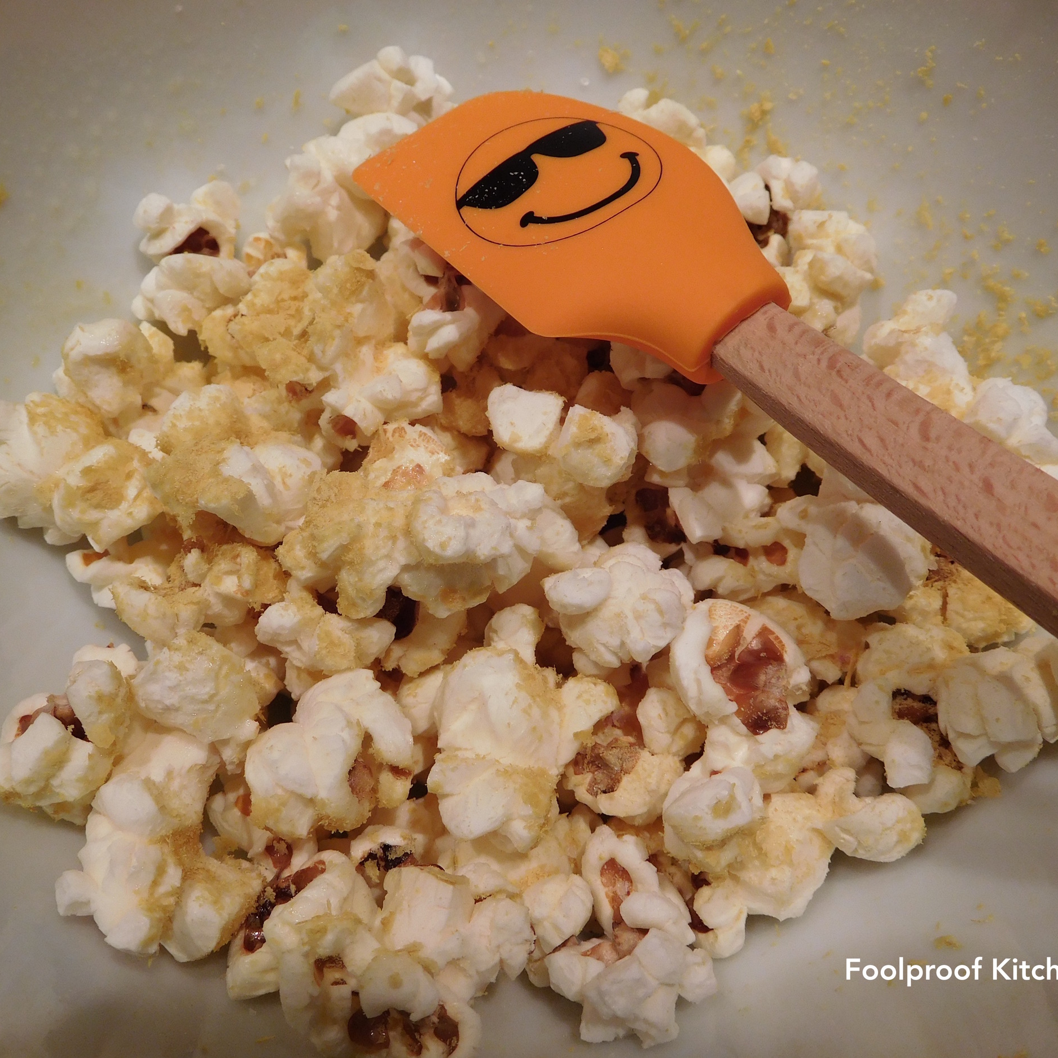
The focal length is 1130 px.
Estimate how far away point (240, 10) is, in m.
0.20
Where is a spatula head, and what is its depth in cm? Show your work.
Position in the image: (580, 223)
Edges: (394, 147), (787, 303)
Apparent size = √((787 − 394)² + (303 − 147)²) = 423 px
Actual size ≈ 6.8 cm
Distance = focal length × actual size / apparent size = 1130 × 6.8 / 423 = 18.2 cm
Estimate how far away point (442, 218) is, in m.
0.19
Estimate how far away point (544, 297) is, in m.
0.18
